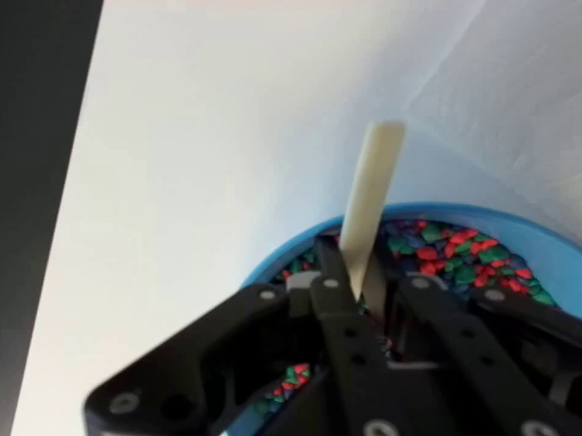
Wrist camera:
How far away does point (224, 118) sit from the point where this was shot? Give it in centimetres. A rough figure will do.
23 centimetres
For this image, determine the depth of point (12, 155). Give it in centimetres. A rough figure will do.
29 centimetres
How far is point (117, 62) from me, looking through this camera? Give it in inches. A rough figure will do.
9 inches
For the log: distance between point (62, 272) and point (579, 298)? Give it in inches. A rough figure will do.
11 inches
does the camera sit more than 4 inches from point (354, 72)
yes
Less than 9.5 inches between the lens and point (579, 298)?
yes
